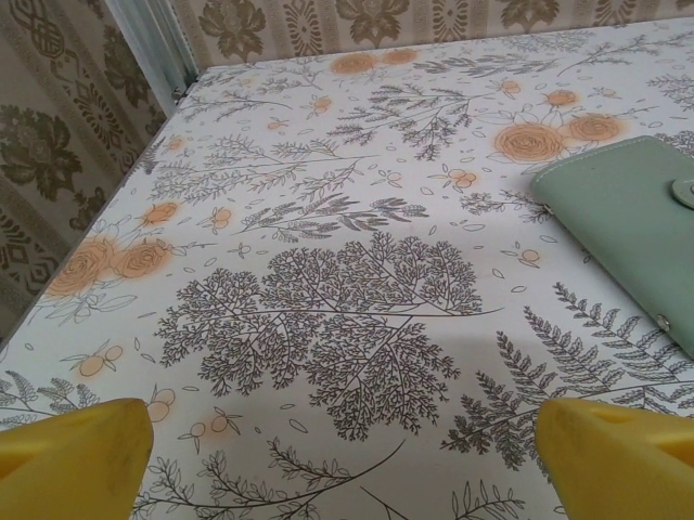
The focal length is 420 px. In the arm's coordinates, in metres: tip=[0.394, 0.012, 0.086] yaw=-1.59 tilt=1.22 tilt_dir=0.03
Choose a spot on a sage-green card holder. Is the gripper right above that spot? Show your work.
Sage-green card holder: at (622, 195)
Where the gripper would land: (387, 500)
Offset right in the image ~ 0.118 m
Offset up in the image ~ 0.114 m
Image right, in the arm's axes = (cos(yaw), sin(yaw)) = (cos(-1.59), sin(-1.59)) = (-0.019, -1.000)
Image up, in the arm's axes = (-sin(yaw), cos(yaw)) = (1.000, -0.019)
Move = offset right * image right + offset up * image up = 0.118 * (-0.019, -1.000) + 0.114 * (1.000, -0.019) = (0.112, -0.120) m
Goal = tip + move = (0.394, 0.012) + (0.112, -0.120) = (0.506, -0.108) m
Distance to move = sqrt(0.112**2 + (-0.120)**2) = 0.164 m
Lined up (within 0.02 m)? 0.164 >= 0.02, so no
